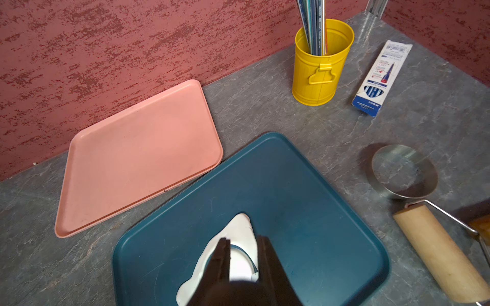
| the wooden rolling pin at (438, 255) distance from lens | 20.4 cm |
| breadth of the tray at (150, 148) | 38.1 cm |
| the tray at (150, 148) observed depth | 40.9 cm |
| straight-line distance the tray at (150, 148) to the wooden rolling pin at (438, 255) | 50.9 cm |
